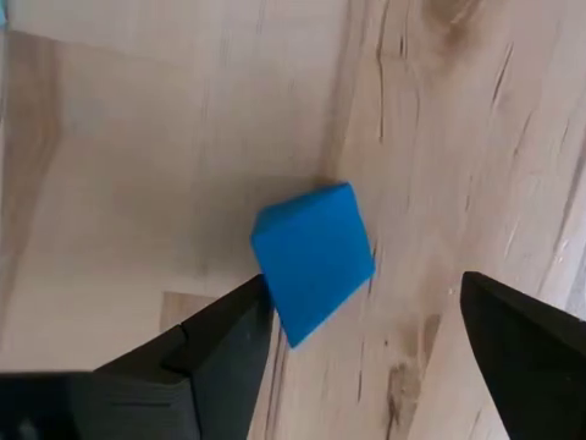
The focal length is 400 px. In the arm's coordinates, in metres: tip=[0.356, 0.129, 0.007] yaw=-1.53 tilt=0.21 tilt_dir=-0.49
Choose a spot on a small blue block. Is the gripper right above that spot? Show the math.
Small blue block: at (309, 237)
Spot straight below the gripper: (370, 283)
Error right in the image: about -0.017 m
Error up in the image: about 0.016 m
Image right, in the arm's axes = (cos(yaw), sin(yaw)) = (cos(-1.53), sin(-1.53)) = (0.041, -0.999)
Image up, in the arm's axes = (-sin(yaw), cos(yaw)) = (0.999, 0.041)
Move = error right * image right + error up * image up = -0.017 * (0.041, -0.999) + 0.016 * (0.999, 0.041) = (0.015, 0.018) m
Target = tip + move = (0.356, 0.129) + (0.015, 0.018) = (0.371, 0.147) m
Distance to move = sqrt(0.015^2 + 0.018^2) = 0.023 m
Lined up (within 0.02 m)? 0.023 >= 0.02, so no
